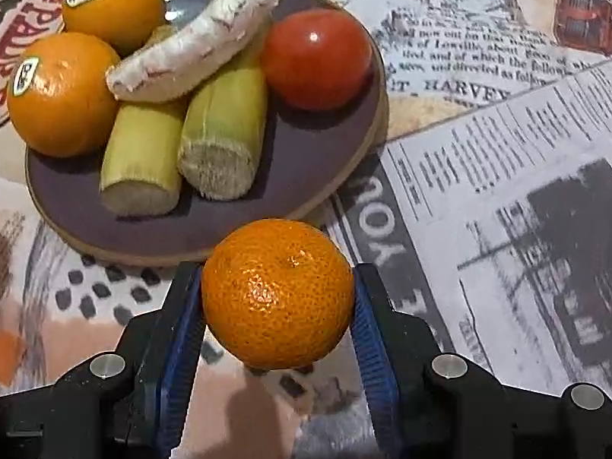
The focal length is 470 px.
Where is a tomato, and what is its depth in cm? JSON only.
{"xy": [318, 52], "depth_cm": 19.8}
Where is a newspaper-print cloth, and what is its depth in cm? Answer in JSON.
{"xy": [572, 197], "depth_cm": 18.6}
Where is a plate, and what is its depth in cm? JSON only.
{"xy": [314, 152], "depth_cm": 20.8}
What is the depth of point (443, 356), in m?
0.078
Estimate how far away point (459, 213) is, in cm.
19.5
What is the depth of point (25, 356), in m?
0.171
